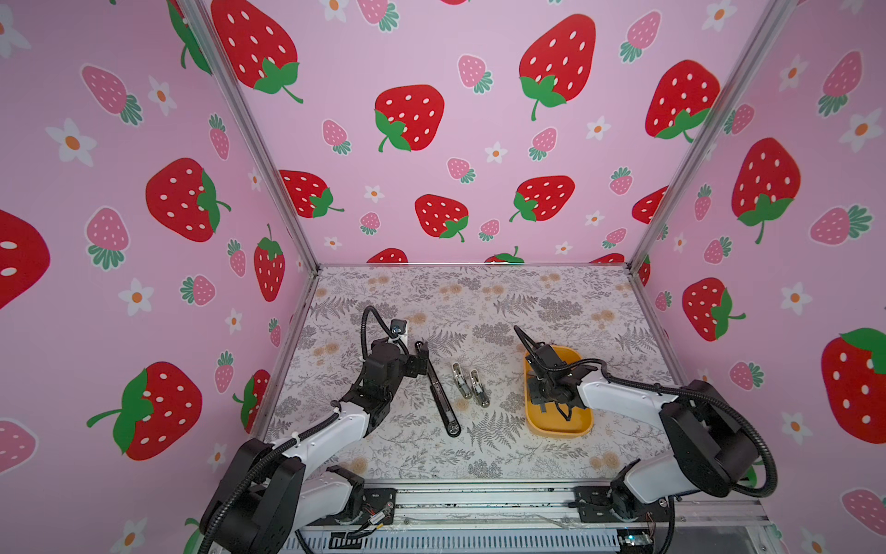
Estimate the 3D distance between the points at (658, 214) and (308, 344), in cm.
118.6
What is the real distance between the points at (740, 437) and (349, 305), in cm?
101.5
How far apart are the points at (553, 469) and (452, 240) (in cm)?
76.2
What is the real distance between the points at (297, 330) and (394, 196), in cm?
53.6
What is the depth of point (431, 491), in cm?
78.7
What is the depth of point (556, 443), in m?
0.84
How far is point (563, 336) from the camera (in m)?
1.05
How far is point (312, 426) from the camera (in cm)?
52.7
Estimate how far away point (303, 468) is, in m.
0.44
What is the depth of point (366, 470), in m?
0.81
